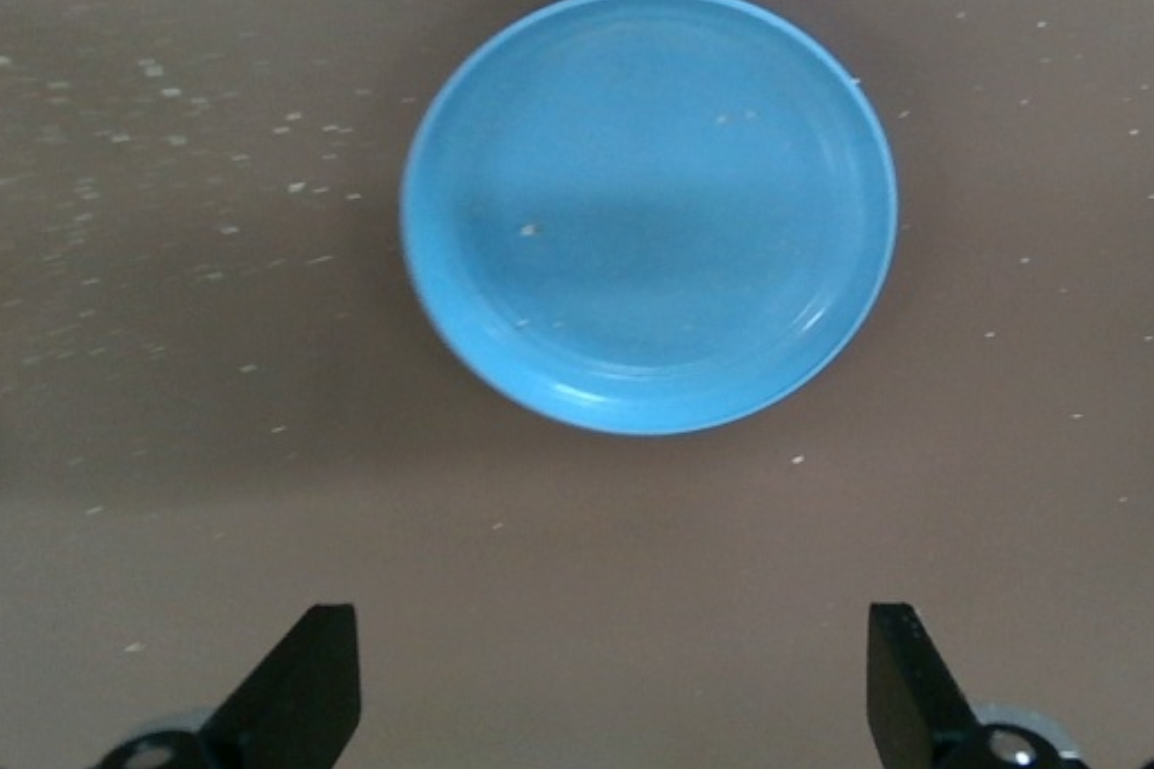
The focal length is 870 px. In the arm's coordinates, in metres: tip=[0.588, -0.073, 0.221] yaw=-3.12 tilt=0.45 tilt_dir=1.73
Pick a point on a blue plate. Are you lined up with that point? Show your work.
Blue plate: pixel (647, 208)
Going straight down, the gripper lands at: (606, 171)
Error right in the picture ≈ 0.016 m
Error up in the picture ≈ -0.017 m
Picture right, in the arm's axes = (cos(yaw), sin(yaw)) = (cos(-3.12), sin(-3.12)) = (-1.000, -0.022)
Picture up, in the arm's axes = (-sin(yaw), cos(yaw)) = (0.022, -1.000)
Move = error right × picture right + error up × picture up = 0.016 × (-1.000, -0.022) + (-0.017) × (0.022, -1.000) = (-0.016, 0.017) m
New position = tip + move = (0.588, -0.073) + (-0.016, 0.017) = (0.572, -0.056) m
Length of the move = √((-0.016)² + 0.017²) = 0.023 m
Lined up (within 0.02 m)? 0.023 ≥ 0.02, so no
